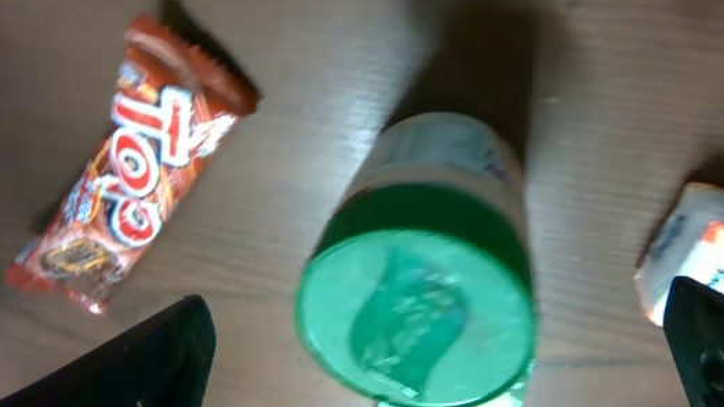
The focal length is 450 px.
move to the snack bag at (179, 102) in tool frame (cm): 9.5 to the left / 2.1 up / 9.1 forward
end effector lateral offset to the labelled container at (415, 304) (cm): 0.3 to the left
